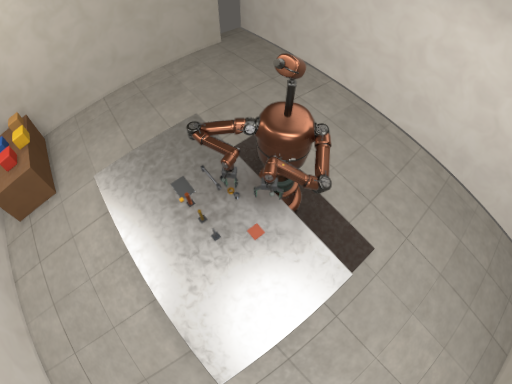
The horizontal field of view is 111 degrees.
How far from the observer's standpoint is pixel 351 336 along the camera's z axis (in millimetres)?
2107

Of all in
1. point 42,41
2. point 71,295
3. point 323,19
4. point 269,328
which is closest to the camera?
point 269,328

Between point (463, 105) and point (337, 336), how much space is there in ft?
9.842

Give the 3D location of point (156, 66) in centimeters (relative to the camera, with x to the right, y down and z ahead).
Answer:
(-178.5, -225.1, 414.6)

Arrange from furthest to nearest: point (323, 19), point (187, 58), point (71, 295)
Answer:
1. point (187, 58)
2. point (323, 19)
3. point (71, 295)

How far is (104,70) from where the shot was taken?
138.01 inches

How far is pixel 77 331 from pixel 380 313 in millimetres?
3086

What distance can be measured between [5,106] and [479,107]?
645.6cm

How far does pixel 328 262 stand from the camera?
5.385 feet

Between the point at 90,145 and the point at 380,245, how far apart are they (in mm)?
3994

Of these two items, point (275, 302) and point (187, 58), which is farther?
point (187, 58)

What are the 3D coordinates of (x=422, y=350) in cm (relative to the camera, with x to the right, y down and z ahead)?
(168.4, 160.4, 196.3)

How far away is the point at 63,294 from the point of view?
2219mm

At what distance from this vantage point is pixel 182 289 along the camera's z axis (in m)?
1.545

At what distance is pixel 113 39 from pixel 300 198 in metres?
3.667

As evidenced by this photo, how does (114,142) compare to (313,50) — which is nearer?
(114,142)

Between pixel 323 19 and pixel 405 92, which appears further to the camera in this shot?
pixel 323 19

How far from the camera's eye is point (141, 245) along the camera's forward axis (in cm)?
168.7

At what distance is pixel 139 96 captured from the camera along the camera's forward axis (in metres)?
3.787

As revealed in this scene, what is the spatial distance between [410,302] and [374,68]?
307.8cm

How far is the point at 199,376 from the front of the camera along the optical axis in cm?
192.5

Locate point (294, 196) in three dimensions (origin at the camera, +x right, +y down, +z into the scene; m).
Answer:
(0.367, 0.043, 2.503)

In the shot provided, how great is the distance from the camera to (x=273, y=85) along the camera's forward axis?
152.14 inches
